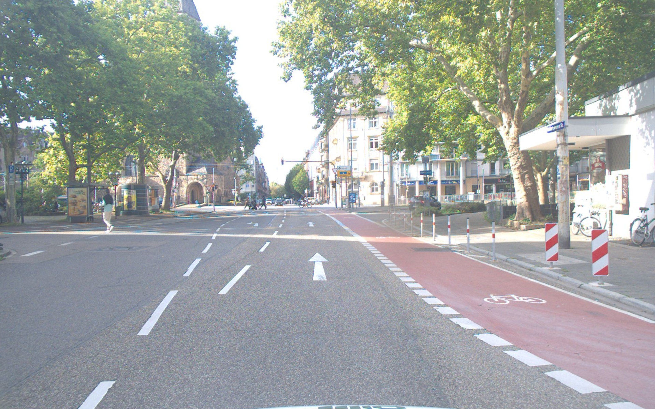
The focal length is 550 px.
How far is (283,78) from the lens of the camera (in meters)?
26.6

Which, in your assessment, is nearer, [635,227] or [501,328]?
[501,328]

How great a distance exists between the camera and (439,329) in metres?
6.42

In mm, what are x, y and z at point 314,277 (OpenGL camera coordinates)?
(-340, -1364, -10267)

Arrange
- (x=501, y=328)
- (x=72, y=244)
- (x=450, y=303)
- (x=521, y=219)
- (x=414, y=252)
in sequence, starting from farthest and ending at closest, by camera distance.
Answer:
1. (x=521, y=219)
2. (x=72, y=244)
3. (x=414, y=252)
4. (x=450, y=303)
5. (x=501, y=328)

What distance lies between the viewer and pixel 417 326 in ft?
21.5

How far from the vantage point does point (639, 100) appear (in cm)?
1556

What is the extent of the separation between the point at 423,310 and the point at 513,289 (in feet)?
8.04

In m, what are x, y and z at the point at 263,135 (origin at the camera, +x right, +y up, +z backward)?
(-8.40, 7.61, -66.70)

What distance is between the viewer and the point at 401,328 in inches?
252

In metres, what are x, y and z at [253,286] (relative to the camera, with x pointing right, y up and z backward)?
(-1.33, -1.37, -9.22)

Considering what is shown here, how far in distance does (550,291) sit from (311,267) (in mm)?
4964

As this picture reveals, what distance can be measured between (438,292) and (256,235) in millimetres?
13394

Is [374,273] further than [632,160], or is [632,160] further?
[632,160]

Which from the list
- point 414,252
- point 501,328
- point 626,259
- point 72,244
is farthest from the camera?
point 72,244

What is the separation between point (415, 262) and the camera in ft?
42.2

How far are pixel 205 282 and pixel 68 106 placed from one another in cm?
2624

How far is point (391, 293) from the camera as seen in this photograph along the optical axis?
8.68 m

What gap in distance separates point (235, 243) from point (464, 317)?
11596mm

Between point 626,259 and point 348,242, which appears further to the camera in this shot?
point 348,242

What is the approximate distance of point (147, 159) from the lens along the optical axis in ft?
193

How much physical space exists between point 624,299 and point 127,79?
1309 inches

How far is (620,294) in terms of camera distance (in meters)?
8.67
